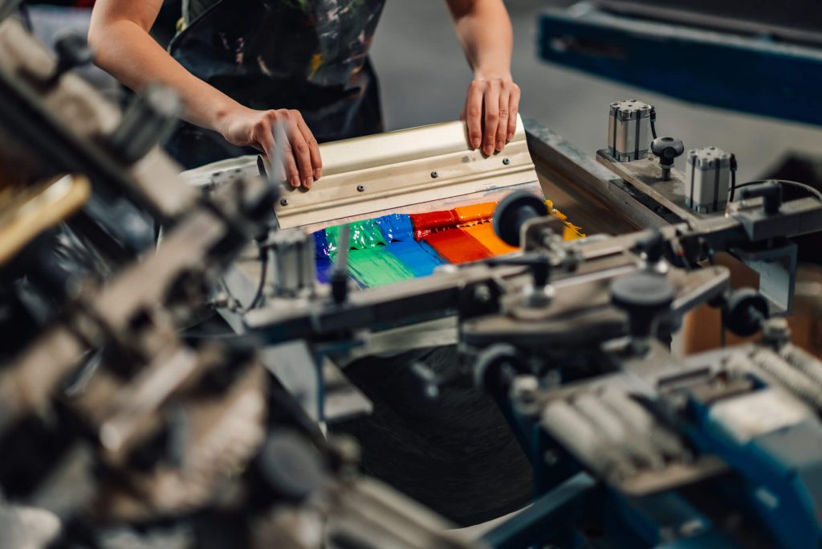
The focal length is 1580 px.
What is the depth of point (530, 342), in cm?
177.4
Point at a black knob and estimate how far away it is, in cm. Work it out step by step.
Position in the image: (145, 123)
Edges: (118, 157), (172, 90)
Size in the image = √((172 − 118)² + (157 − 90)²) = 86 px
True size ≈ 8.9 cm
Distance from the camera = focal length × true size ÷ size in the image = 1580 × 8.9 ÷ 86 = 163.5 cm
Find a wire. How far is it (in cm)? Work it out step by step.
Position in the image: (262, 280)
Edges: (253, 308), (266, 253)
Size in the image = √((266 − 253)² + (308 − 253)²) = 57 px
True size ≈ 6.7 cm
Distance from the camera = focal length × true size ÷ size in the image = 1580 × 6.7 ÷ 57 = 185.7 cm
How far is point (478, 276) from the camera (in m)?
1.867
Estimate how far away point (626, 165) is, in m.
2.278
